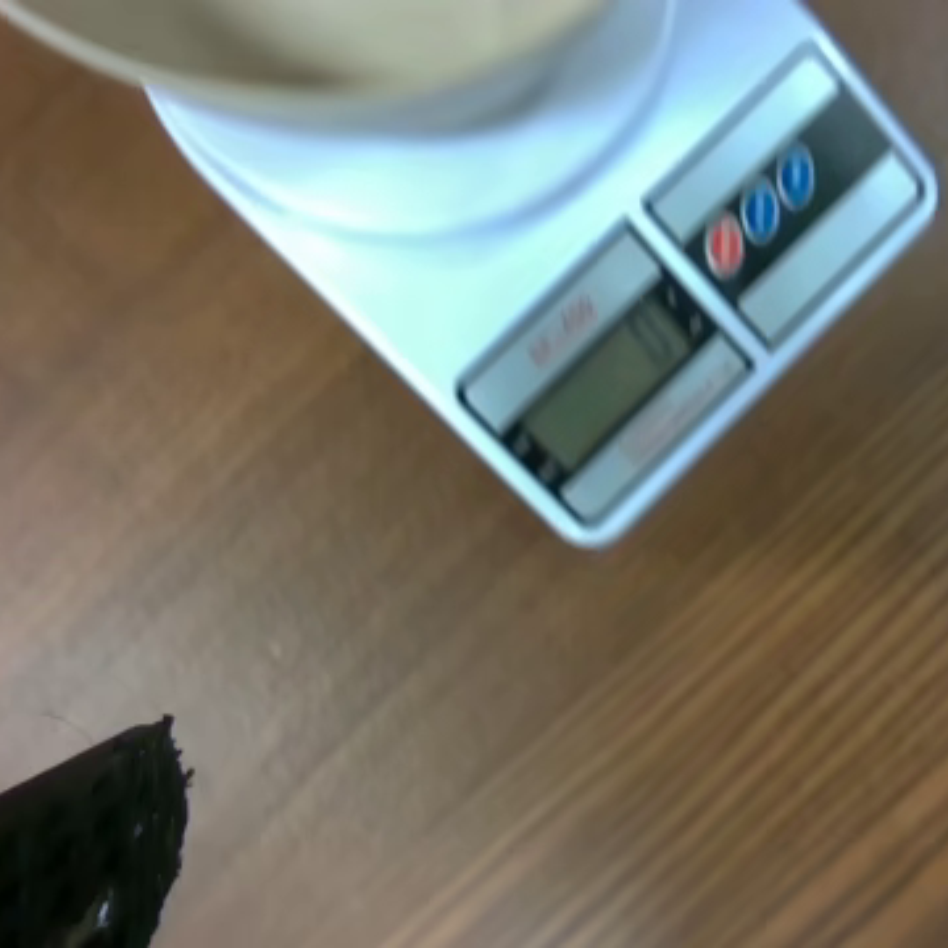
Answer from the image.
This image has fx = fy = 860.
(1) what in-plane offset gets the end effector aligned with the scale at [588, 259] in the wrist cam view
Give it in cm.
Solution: 0.3 cm to the left, 2.3 cm up
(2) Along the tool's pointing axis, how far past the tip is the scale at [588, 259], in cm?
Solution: 16.5 cm
